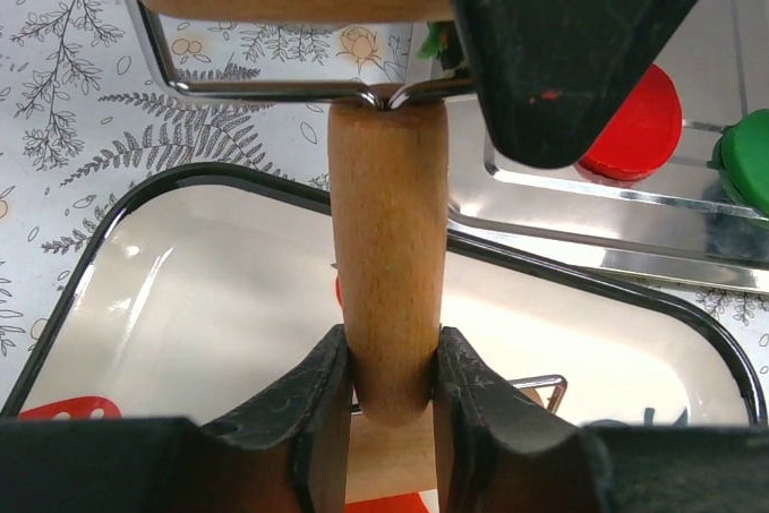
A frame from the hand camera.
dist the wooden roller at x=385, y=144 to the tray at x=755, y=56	0.270 metres.
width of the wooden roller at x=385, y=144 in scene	0.023 metres.
